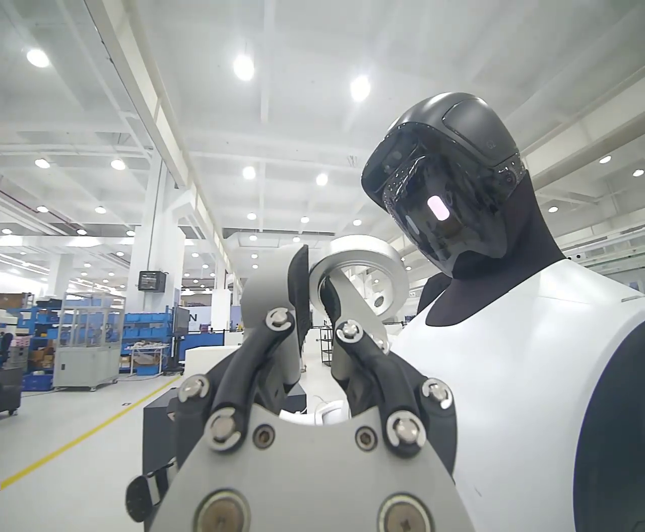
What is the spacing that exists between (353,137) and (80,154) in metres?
5.739

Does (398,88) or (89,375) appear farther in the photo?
(89,375)

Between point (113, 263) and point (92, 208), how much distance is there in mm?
1702

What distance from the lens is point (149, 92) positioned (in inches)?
143.85

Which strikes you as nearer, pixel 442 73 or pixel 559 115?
pixel 442 73

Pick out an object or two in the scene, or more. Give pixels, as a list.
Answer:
- large metal ring (369, 249)

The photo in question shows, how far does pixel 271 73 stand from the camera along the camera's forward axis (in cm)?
378.3

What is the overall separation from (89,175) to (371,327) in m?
7.692

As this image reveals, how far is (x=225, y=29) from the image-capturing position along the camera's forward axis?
3200 millimetres

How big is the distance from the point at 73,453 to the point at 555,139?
8846mm

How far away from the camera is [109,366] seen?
15.989 ft

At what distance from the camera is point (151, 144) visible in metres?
4.789

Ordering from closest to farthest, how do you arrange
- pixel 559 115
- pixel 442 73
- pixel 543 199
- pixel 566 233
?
pixel 442 73 → pixel 559 115 → pixel 543 199 → pixel 566 233

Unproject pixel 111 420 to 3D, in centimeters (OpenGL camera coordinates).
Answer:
(-275.7, -205.6, -305.4)

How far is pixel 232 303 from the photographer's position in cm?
825.1

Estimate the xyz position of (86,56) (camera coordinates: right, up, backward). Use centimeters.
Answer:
(-334.3, 312.0, -309.9)

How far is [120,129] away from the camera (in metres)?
4.330

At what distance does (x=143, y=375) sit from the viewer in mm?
5827
